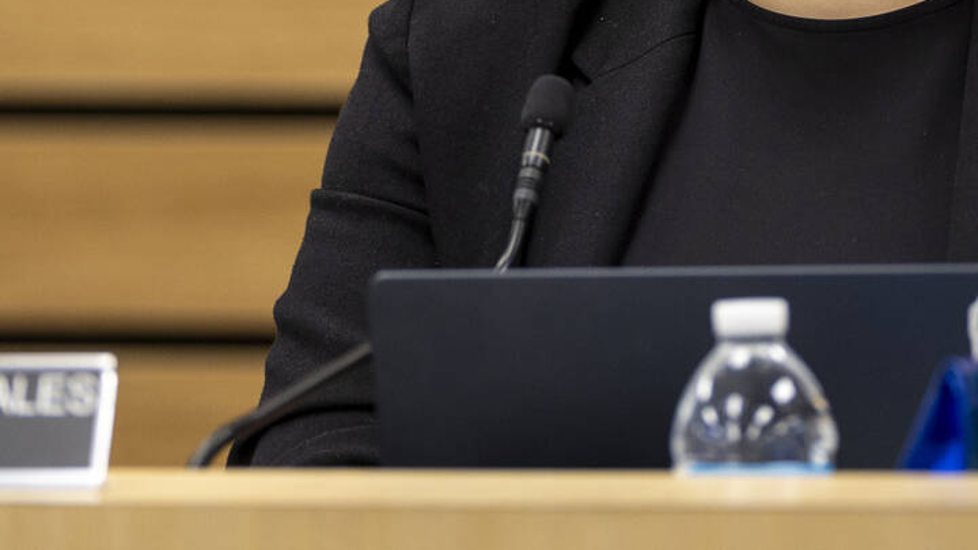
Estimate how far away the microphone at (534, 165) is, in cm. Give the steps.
Edge pixels: (566, 80), (207, 467)
True size across the line of sight ≈ 21.5 cm
Size in pixels = √((566 - 207)² + (467 - 80)²) = 528 px
Focal length ≈ 10890 px
Distance = focal length · true size / size in pixels = 10890 · 21.5 / 528 = 443.4 cm
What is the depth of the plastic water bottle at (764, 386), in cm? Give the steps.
Edge pixels: (753, 298), (753, 474)
True size across the line of sight ≈ 6.9 cm
Size in pixels = 474 - 298 = 176 px
Distance = focal length · true size / size in pixels = 10890 · 6.9 / 176 = 426.9 cm
